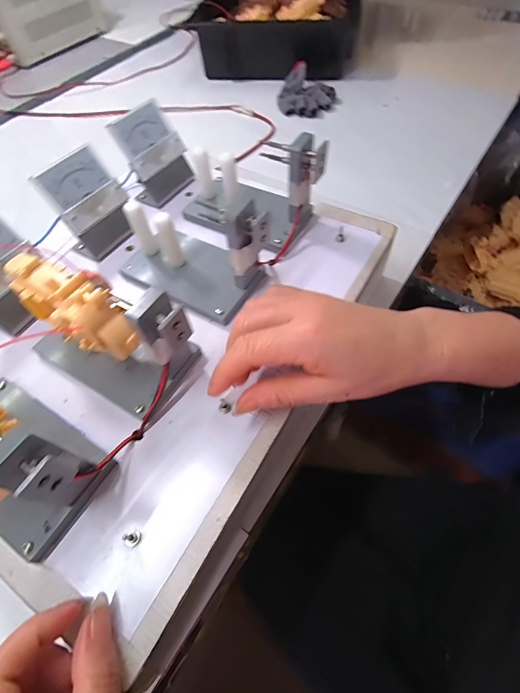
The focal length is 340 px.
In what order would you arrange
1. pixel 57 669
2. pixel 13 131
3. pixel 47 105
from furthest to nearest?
pixel 47 105, pixel 13 131, pixel 57 669

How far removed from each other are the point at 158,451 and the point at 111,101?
767mm

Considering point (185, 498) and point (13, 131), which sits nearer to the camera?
point (185, 498)

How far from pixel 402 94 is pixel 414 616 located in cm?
78.5

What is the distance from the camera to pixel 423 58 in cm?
76.9

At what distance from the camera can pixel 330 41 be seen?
2.086 ft

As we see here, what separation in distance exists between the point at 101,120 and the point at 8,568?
68.7 centimetres

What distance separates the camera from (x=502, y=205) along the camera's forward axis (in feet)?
2.630

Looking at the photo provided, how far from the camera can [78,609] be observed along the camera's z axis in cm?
18.3

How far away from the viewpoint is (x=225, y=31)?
641mm

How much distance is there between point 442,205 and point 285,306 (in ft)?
1.206

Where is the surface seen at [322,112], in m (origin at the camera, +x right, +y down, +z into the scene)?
(0.110, -0.416, 0.611)

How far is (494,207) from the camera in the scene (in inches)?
32.31

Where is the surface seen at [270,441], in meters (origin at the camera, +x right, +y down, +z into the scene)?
(0.007, 0.065, 0.236)

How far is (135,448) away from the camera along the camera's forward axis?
0.238 meters

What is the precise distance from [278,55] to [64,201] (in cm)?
59.4

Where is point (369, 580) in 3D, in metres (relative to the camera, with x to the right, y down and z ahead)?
(0.123, 0.264, 0.387)

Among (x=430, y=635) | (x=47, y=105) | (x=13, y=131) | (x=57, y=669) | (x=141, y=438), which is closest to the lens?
(x=57, y=669)

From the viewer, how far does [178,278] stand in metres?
0.313

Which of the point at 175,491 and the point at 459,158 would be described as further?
the point at 459,158

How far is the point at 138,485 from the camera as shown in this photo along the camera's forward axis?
22.5 centimetres

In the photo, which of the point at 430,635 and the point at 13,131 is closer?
the point at 430,635

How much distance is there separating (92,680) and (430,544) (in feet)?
1.275
